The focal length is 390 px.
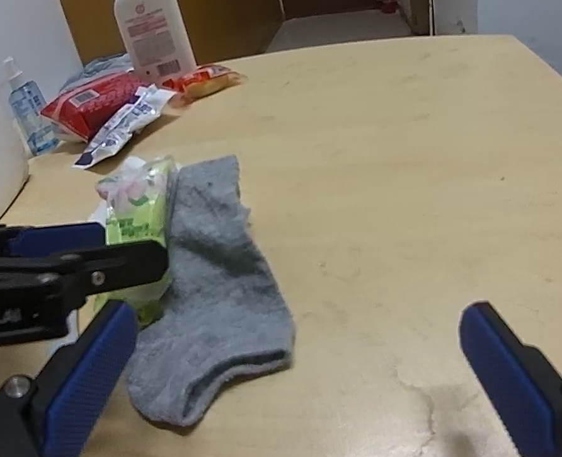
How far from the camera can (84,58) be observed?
1.659 metres

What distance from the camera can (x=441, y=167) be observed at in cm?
23.2

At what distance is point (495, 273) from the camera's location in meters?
0.166

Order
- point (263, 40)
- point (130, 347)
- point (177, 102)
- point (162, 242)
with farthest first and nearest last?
point (263, 40) → point (177, 102) → point (162, 242) → point (130, 347)

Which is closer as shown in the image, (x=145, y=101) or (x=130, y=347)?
(x=130, y=347)

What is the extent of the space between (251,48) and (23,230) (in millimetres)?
2746

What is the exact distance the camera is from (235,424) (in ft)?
0.467

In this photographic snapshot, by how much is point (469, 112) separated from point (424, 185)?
10.5 cm

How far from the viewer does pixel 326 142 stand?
282 mm

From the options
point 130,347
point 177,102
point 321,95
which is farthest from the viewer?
point 177,102

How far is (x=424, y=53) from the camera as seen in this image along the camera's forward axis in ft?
1.264

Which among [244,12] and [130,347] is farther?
[244,12]

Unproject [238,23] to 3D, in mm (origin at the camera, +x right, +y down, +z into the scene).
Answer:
(-297, -1357, 2303)

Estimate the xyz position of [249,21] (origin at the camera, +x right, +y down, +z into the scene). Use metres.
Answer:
(-0.250, -1.522, 2.556)

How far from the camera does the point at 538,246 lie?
16.9cm

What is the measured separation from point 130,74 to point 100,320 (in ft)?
1.325

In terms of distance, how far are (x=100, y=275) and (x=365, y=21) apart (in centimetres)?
367.8

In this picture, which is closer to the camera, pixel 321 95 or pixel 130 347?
pixel 130 347

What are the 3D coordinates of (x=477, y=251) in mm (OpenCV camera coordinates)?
(99, 13, 179)

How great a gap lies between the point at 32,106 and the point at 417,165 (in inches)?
16.96

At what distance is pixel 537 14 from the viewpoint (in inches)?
43.55

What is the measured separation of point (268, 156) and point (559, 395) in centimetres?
24.9

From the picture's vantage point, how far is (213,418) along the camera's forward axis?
14.6 centimetres
